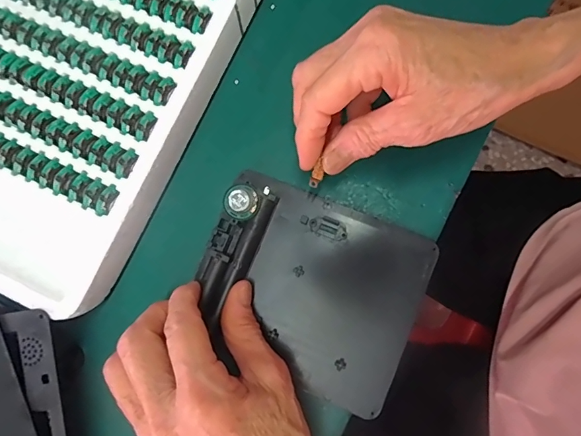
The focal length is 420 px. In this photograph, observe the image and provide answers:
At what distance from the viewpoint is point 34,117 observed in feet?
0.854

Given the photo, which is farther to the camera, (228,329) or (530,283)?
(530,283)

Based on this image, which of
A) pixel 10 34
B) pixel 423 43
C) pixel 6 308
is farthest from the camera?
pixel 10 34

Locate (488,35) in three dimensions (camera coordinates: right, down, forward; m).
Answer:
(0.091, -0.084, 0.195)

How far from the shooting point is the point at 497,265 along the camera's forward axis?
0.468 m

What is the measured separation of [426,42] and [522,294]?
0.921 feet

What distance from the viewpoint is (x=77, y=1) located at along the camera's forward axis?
270 millimetres

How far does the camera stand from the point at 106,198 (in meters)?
0.249

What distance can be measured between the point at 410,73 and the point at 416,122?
2.3cm

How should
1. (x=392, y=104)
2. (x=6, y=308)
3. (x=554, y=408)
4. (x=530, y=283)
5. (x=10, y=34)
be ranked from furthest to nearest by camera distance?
(x=530, y=283)
(x=554, y=408)
(x=10, y=34)
(x=6, y=308)
(x=392, y=104)

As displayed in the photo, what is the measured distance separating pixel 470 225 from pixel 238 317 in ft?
1.096

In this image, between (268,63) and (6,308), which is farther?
(268,63)

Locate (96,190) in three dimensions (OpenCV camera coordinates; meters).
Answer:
(-0.115, -0.016, 0.251)

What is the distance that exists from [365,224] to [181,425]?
0.486 feet

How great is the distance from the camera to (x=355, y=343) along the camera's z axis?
0.255 meters

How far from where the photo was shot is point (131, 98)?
0.259 meters

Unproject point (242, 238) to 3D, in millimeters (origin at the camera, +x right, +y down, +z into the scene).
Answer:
(-29, 12, 256)

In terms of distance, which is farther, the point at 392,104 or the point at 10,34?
the point at 10,34

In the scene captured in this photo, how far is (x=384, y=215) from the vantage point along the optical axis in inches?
10.24

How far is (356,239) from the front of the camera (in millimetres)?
261

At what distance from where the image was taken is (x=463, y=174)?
26.0cm

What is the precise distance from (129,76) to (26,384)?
187mm
